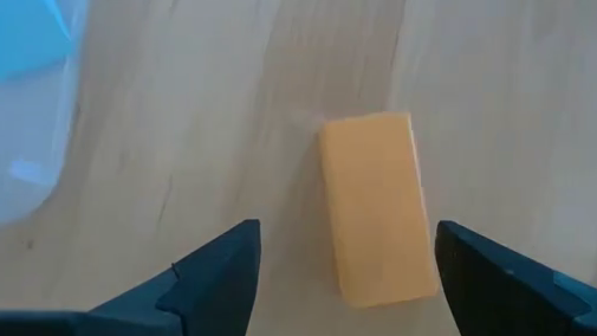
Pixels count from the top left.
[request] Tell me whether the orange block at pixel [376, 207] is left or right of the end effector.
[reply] right
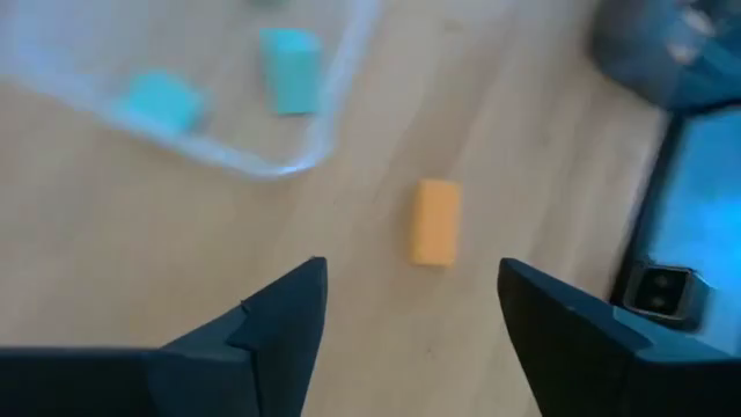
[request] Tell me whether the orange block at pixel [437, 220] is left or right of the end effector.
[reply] right
